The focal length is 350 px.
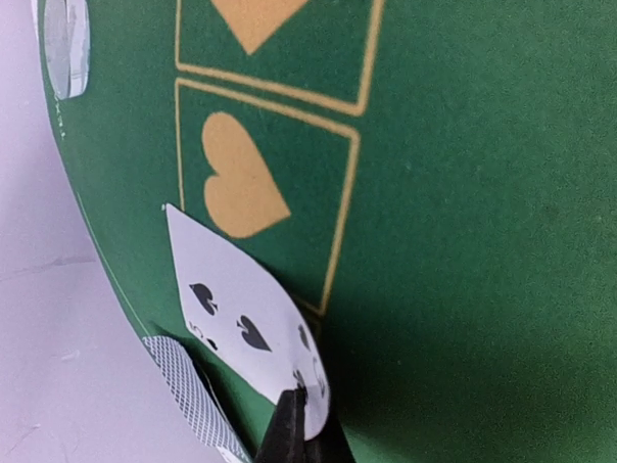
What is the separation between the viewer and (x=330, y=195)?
0.206 feet

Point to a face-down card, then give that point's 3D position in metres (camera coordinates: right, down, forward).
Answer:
(189, 405), at (-0.066, 0.097, 0.169)

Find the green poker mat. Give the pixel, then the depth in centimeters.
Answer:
[470, 241], 4.9 centimeters

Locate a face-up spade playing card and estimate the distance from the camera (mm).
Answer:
[240, 303], 98 mm

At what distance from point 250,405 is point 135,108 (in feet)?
0.40

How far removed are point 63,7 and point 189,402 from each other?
204 mm

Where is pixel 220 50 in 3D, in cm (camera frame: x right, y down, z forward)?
(-1.9, -3.9, 6.6)

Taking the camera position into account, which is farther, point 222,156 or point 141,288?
point 141,288

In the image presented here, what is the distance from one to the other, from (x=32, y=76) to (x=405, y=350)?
0.37 metres

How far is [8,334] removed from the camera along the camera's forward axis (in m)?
0.20

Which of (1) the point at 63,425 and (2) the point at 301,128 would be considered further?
(1) the point at 63,425

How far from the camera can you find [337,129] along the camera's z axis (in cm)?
5.6

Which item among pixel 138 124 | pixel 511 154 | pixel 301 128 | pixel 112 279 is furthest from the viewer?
pixel 112 279

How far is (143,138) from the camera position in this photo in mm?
103

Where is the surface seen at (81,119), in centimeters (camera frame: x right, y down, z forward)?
(-11.6, -5.7, 14.6)

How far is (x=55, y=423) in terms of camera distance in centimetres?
20.9

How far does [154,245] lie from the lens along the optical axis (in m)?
0.13

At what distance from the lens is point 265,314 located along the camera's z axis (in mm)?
91

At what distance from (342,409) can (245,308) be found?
1.58 inches

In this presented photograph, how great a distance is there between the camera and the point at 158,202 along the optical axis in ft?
0.37
